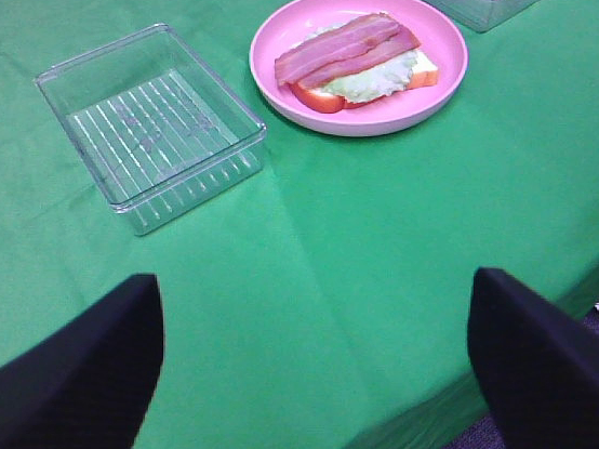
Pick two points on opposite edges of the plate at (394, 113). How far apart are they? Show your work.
Real span ≈ 20.8 cm
Edges: (250, 61), (466, 61)
Apparent span = 466 − 250 = 216 px
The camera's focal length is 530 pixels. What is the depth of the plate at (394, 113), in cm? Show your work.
Distance from the camera = focal length × real span / apparent span = 530 × 20.8 / 216 = 51.0 cm
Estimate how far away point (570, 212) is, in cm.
42.9
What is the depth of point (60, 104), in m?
0.51
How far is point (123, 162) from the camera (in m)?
0.48
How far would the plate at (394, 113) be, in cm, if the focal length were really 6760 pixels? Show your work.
Distance from the camera = focal length × real span / apparent span = 6760 × 20.8 / 216 = 651.0 cm
